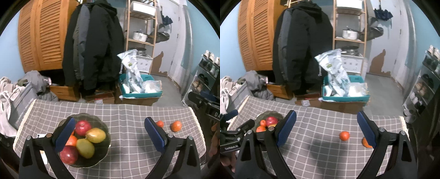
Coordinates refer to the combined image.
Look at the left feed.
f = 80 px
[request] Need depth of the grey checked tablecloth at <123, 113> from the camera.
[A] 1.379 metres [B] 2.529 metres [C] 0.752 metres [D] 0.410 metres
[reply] D
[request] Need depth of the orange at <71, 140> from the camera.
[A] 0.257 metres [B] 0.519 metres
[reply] A
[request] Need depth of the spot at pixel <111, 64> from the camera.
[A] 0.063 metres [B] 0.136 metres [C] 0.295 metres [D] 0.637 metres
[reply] D
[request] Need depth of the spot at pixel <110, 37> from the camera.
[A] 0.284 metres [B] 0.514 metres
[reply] B
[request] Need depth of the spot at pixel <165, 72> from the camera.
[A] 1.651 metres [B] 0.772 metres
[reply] A
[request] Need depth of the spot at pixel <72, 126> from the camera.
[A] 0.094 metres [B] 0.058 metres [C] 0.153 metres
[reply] A
